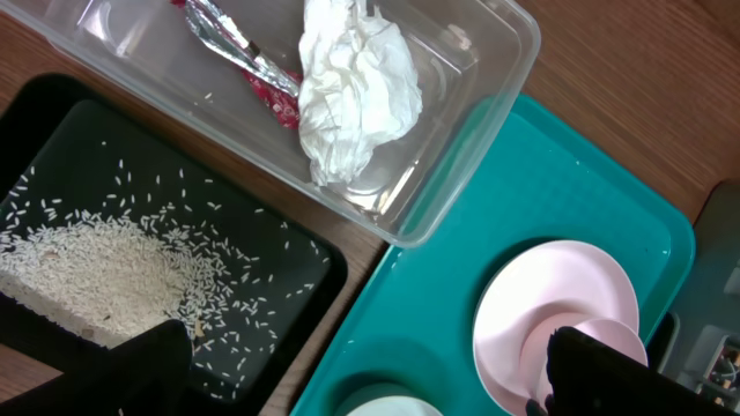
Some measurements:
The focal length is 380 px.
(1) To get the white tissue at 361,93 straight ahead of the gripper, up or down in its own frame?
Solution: up
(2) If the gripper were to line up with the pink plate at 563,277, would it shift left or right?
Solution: right
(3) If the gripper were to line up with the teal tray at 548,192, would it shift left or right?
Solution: right
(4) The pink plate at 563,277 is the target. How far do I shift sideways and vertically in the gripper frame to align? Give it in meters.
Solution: right by 0.198 m, then down by 0.160 m
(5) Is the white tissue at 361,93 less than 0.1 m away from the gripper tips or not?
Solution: no
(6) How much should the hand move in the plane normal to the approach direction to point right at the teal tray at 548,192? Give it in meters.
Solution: right by 0.182 m, then down by 0.081 m
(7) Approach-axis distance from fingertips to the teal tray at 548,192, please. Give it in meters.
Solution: about 0.283 m
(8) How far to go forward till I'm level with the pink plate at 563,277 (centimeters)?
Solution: about 24.5 cm
